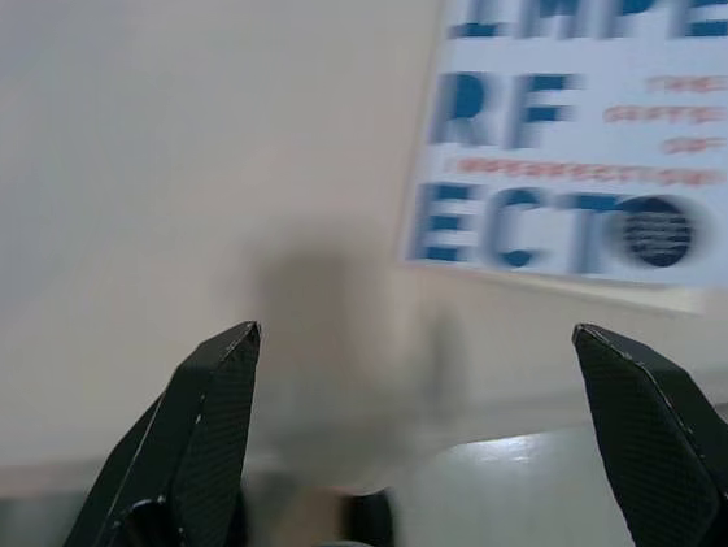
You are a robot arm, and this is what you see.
distance camera point <632, 129> -> Close to 24.8 cm.
What distance separates the book located at <580, 134> from point <666, 34>? -> approx 6.4 cm
How far away does the book located at <580, 134> sit from the point where this was shot? -> I'd estimate 25.4 cm.
Tell me the distance from the camera to point <640, 118>. -> 24.8 cm.
Which is further off, point <421, 138> or point <139, 528>? -> The farther one is point <421, 138>.
What distance separates point <479, 434> from the camera? -> It's about 26.0 cm away.
